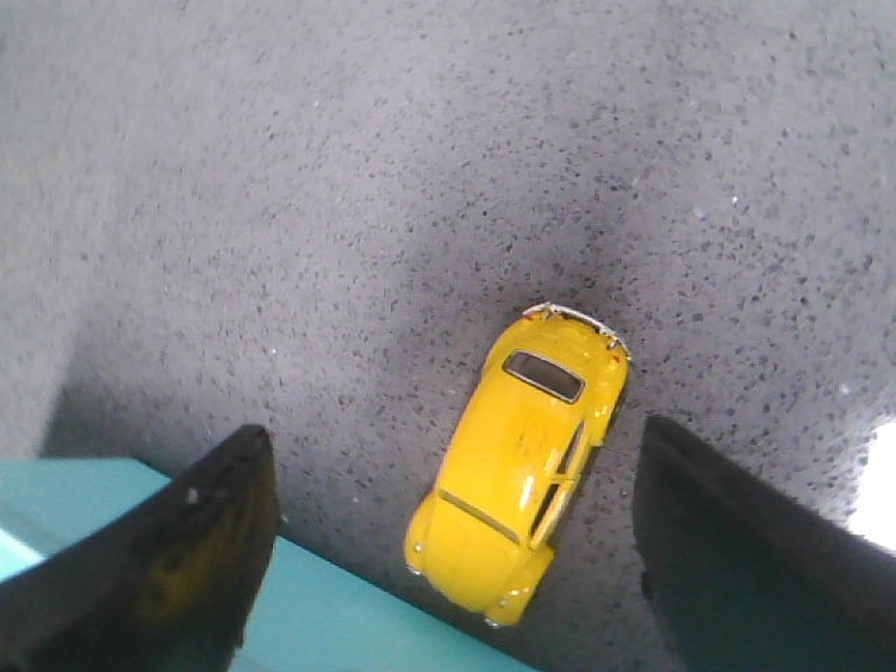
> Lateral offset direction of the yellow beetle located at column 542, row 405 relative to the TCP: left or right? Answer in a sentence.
With respect to the fingers, the yellow beetle located at column 542, row 405 is located on the right.
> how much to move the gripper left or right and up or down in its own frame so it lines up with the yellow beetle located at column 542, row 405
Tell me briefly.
It's 0.031 metres to the right and 0.031 metres down.
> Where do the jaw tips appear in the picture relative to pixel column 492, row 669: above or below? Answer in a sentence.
In the picture, the jaw tips are above pixel column 492, row 669.
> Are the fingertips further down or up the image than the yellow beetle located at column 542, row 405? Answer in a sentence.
In the image, the fingertips appear further down.
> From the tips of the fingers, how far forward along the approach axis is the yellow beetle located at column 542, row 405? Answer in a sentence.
Along where the gripper points, the separation between its tips and the yellow beetle located at column 542, row 405 is 0.092 metres.
